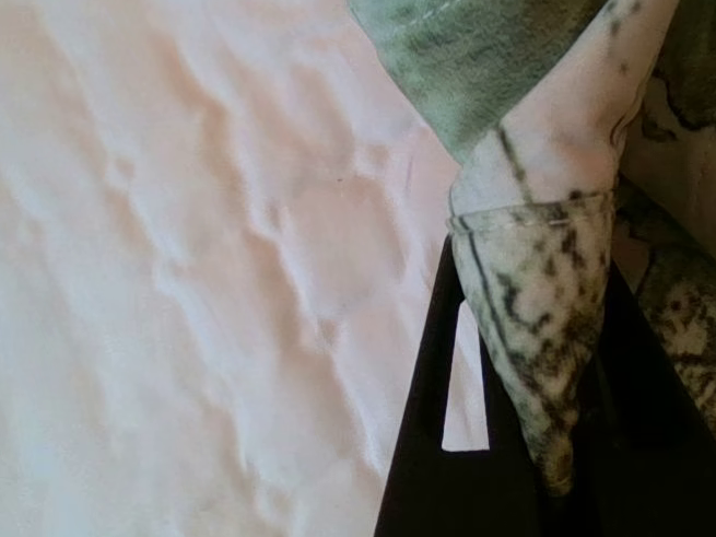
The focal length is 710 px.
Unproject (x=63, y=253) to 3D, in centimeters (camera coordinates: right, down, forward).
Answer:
(-16.2, -0.9, 41.6)

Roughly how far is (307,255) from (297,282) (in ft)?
0.05

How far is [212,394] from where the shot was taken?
379 mm

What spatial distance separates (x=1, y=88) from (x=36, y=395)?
0.18 meters

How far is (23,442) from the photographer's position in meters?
0.42

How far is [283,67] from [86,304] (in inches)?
6.68

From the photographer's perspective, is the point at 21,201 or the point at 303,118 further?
the point at 21,201

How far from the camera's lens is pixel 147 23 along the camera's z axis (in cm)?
40.7

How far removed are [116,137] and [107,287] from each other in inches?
3.28

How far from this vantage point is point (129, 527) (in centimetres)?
38.9

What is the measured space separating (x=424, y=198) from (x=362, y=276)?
5.0 cm

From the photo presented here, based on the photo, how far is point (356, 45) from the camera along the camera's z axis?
0.36m

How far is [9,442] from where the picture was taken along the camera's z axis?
420 mm

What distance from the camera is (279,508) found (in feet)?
1.19

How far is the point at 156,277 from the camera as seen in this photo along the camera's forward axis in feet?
1.30

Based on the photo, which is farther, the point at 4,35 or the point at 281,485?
the point at 4,35

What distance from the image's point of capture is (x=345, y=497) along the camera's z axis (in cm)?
35.0

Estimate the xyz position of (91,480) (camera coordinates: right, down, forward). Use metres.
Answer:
(-0.142, 0.114, 0.400)

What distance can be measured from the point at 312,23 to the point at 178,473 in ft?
0.81

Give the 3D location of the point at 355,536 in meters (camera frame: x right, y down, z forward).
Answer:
(0.000, 0.131, 0.346)
